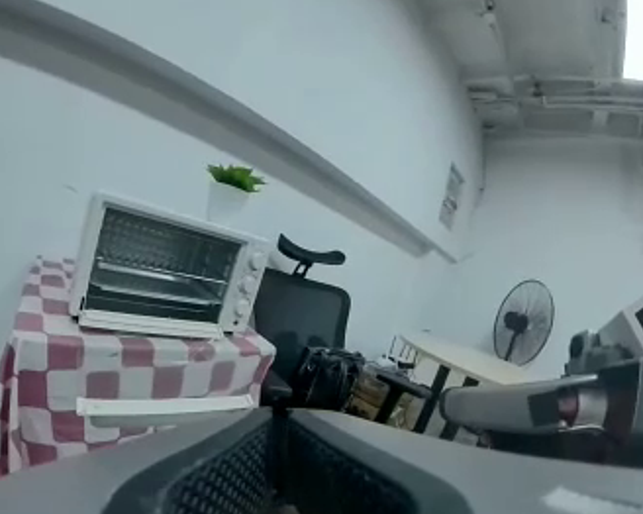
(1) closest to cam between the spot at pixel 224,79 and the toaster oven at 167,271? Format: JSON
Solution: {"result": "toaster oven at 167,271"}
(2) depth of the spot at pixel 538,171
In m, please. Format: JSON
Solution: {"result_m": 2.631}
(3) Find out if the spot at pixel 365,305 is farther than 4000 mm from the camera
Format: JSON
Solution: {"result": false}
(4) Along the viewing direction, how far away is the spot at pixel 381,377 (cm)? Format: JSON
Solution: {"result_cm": 112.1}
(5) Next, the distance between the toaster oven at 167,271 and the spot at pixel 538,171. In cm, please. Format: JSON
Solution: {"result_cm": 331.7}
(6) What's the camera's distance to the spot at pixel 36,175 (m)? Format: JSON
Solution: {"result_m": 0.660}
